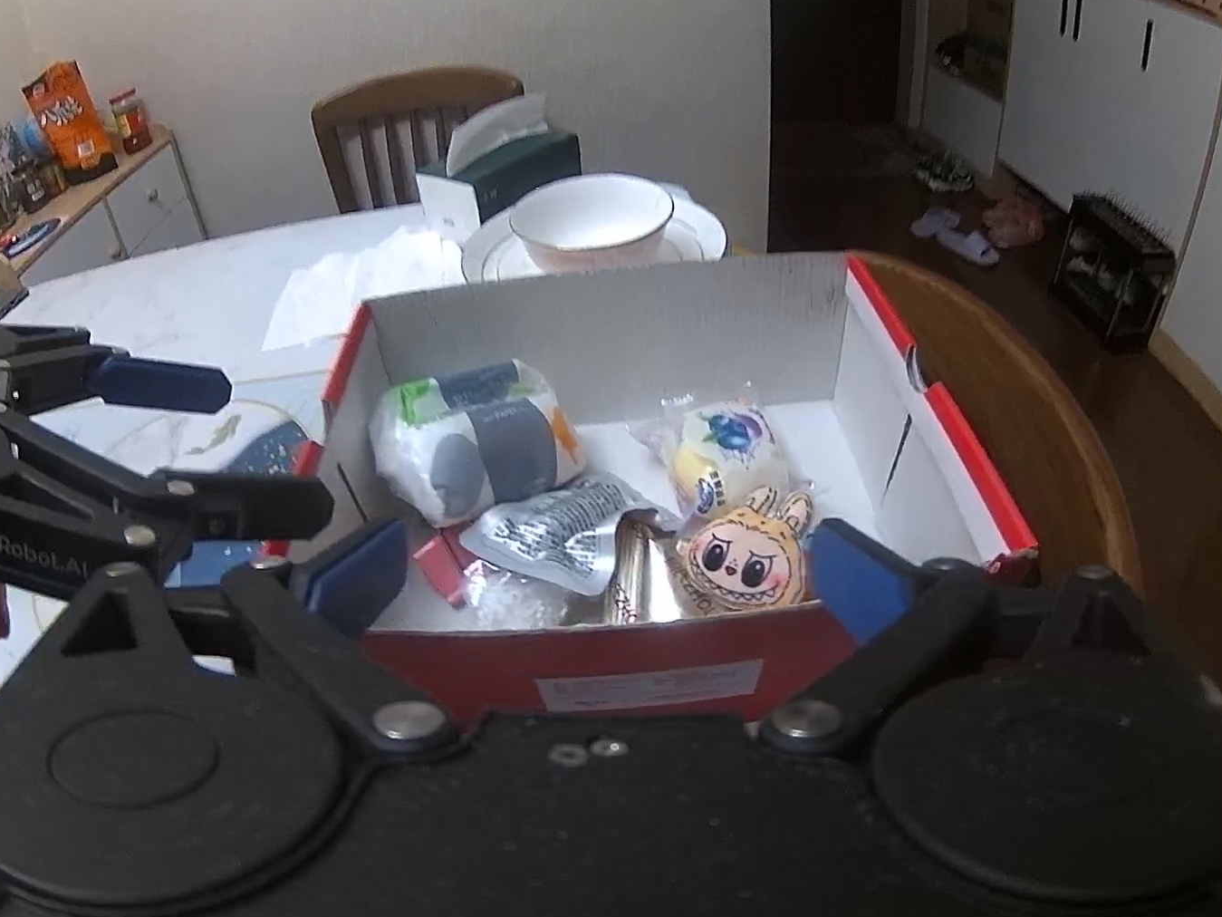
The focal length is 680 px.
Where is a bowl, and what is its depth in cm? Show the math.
Position in the image: (592, 221)
Endpoints: (512, 228), (671, 216)
Size in pixels = √((671 − 512)² + (228 − 216)²) = 159 px
Physical size ≈ 11.4 cm
Distance = focal length × physical size ÷ size in pixels = 680 × 11.4 ÷ 159 = 48.8 cm
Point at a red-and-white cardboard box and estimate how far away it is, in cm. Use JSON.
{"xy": [890, 454], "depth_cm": 32.6}
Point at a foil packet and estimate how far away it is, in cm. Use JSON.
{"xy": [558, 535], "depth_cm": 30.6}
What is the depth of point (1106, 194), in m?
1.638
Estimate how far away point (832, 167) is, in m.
2.601
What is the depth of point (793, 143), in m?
2.766
